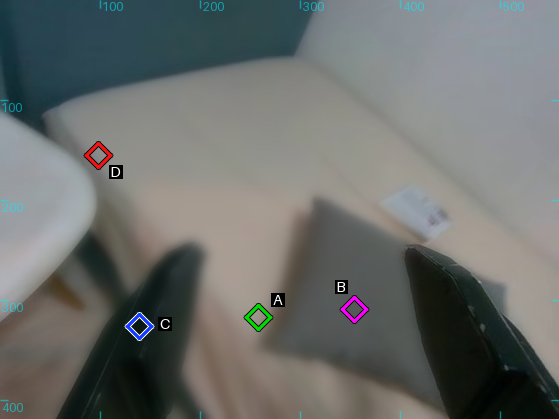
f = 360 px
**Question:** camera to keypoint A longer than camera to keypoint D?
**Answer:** No.

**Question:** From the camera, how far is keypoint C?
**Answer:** 7.2 centimeters.

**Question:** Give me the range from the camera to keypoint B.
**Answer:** 49.9 centimeters.

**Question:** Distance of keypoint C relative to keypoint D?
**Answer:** 63.5 centimeters.

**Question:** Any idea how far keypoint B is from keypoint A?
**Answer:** 13.9 centimeters.

